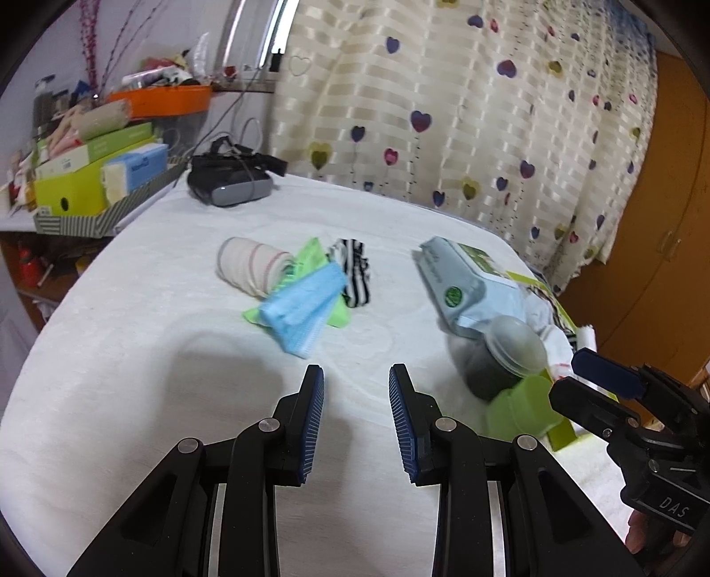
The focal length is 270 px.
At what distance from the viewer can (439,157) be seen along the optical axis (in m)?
0.647

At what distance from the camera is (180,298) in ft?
0.734

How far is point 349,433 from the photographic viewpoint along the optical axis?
177 mm

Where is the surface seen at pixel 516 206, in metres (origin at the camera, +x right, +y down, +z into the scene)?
(0.587, -0.344, 0.824)

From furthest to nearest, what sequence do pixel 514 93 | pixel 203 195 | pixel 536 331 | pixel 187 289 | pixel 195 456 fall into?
pixel 514 93 > pixel 203 195 > pixel 536 331 > pixel 187 289 > pixel 195 456

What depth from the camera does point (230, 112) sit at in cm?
57.8

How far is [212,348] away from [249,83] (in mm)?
751

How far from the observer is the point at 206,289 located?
24.2cm

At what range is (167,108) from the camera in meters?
0.401

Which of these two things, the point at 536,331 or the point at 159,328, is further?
the point at 536,331

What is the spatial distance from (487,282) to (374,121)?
1.815 ft

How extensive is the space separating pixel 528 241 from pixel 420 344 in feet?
2.895

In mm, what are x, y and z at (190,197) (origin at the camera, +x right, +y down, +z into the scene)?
(-275, -174, 376)

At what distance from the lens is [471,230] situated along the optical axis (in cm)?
58.4

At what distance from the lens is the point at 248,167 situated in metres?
0.382

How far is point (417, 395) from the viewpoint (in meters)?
0.096

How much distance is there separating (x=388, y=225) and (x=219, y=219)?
0.276 meters

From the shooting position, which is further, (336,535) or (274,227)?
(274,227)

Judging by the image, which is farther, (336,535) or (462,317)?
(462,317)

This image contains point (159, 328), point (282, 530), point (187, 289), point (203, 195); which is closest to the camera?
point (282, 530)

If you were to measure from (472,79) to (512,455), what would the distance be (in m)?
0.793

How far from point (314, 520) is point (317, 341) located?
14.7cm

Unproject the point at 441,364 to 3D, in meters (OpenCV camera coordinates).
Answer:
(0.085, 0.061, 0.251)
